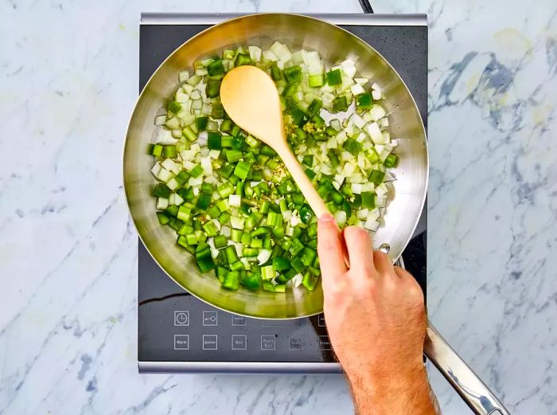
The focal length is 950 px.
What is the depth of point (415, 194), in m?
0.94
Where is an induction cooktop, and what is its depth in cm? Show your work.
Location: (227, 332)
Opposite edges: (204, 370), (341, 17)
Span in pixels = sqrt((341 - 204)^2 + (370 - 17)^2) = 379 px
Real span ≈ 38.6 cm
Distance = focal length * real span / span in pixels = 950 * 38.6 / 379 = 96.8 cm
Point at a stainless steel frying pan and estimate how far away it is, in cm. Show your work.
Location: (397, 205)
Opposite edges: (174, 52), (505, 412)
Span in pixels = sqrt((505 - 174)^2 + (412 - 52)^2) = 489 px
Real span ≈ 48.6 cm
Distance = focal length * real span / span in pixels = 950 * 48.6 / 489 = 94.4 cm
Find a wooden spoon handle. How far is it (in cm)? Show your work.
Location: (302, 182)
Opposite edges: (282, 148), (323, 213)
Span in pixels = sqrt((323 - 282)^2 + (213 - 148)^2) = 77 px
Real span ≈ 7.4 cm
Distance = focal length * real span / span in pixels = 950 * 7.4 / 77 = 91.3 cm
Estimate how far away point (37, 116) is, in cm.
104.2
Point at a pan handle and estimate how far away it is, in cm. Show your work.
Location: (457, 369)
Opposite edges: (379, 248), (489, 414)
Span in pixels = sqrt((489 - 379)^2 + (414 - 248)^2) = 199 px
Real span ≈ 17.8 cm
Distance = focal length * real span / span in pixels = 950 * 17.8 / 199 = 85.0 cm
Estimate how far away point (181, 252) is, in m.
0.96
